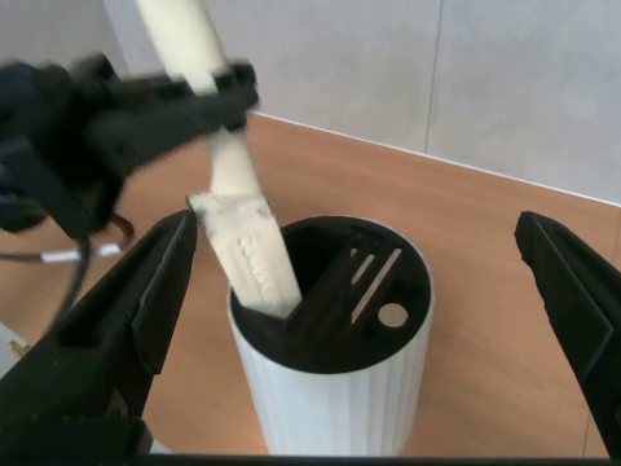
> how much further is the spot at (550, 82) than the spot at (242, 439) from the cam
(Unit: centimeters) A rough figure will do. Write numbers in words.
fourteen centimetres
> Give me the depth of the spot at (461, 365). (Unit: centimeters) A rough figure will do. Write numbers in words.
forty-three centimetres
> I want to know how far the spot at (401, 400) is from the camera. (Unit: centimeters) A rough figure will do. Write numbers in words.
thirty-one centimetres
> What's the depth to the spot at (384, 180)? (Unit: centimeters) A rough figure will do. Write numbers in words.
sixty-nine centimetres
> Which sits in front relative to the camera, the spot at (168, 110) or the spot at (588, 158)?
the spot at (168, 110)
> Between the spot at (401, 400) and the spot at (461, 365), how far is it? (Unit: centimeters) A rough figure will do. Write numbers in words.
fifteen centimetres
